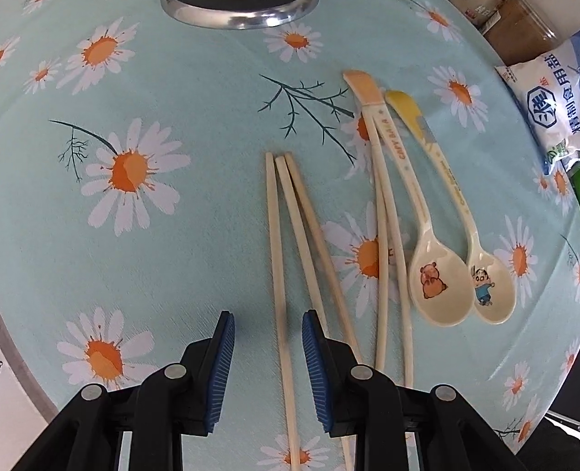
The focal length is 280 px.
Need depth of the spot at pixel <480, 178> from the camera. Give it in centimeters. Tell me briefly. The range from the camera to the spot at pixel <480, 178> is 16.2 cm.
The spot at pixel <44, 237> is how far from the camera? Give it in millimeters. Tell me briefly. The depth of the spot at pixel <44, 237> is 113 mm.
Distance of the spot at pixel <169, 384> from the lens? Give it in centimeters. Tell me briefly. The distance between the lens and the spot at pixel <169, 384> is 6.6 cm.
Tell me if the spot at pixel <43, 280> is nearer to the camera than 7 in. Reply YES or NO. YES
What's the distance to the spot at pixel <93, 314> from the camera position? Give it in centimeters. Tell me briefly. The distance between the lens and the spot at pixel <93, 314> is 11.4 cm.
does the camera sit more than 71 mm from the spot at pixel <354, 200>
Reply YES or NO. YES
